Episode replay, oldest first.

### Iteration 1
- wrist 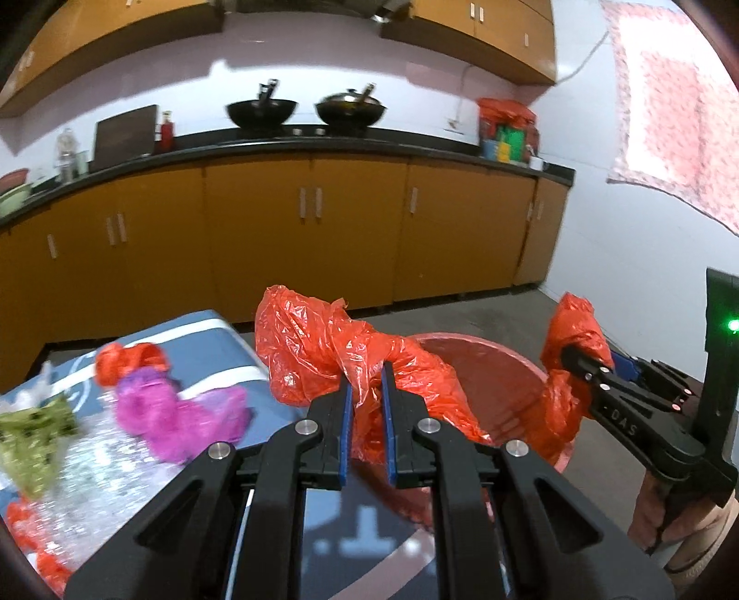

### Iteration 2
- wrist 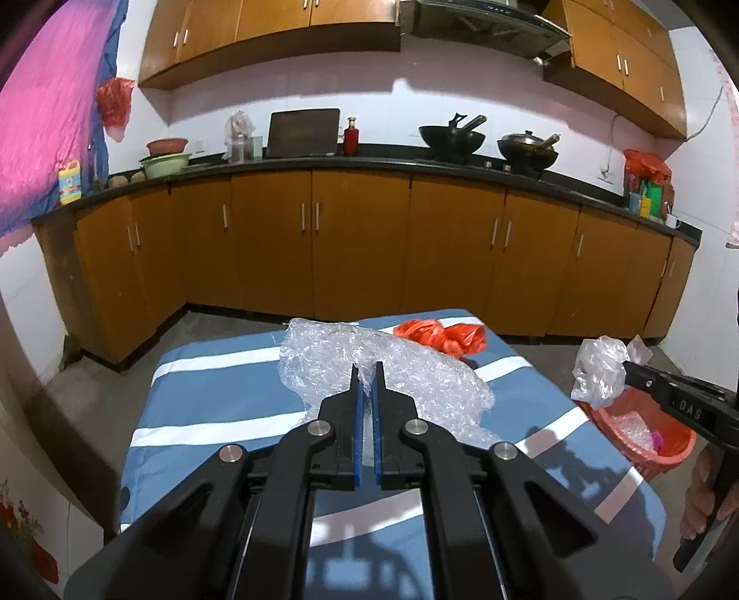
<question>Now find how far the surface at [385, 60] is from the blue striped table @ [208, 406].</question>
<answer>approximately 69.0 inches</answer>
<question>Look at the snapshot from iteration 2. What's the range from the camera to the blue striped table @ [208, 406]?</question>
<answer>approximately 11.5 inches</answer>
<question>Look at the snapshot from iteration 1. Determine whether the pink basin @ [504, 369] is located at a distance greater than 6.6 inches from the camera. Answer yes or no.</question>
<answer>yes</answer>
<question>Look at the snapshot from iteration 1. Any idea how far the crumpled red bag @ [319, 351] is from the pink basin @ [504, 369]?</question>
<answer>approximately 13.8 inches</answer>
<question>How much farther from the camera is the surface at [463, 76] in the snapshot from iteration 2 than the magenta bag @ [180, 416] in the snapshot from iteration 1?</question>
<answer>38.7 inches</answer>
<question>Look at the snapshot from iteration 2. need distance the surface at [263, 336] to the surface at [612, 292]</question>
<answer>approximately 61.1 inches</answer>
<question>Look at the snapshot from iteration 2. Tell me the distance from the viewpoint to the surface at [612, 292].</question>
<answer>approximately 41.8 inches</answer>
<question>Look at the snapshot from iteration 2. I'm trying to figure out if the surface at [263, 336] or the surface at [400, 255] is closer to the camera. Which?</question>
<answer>the surface at [263, 336]</answer>
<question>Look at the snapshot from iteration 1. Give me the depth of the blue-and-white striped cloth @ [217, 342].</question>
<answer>approximately 13.7 inches</answer>
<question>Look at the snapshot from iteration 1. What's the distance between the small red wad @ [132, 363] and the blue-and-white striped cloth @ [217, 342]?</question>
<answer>approximately 5.7 inches</answer>
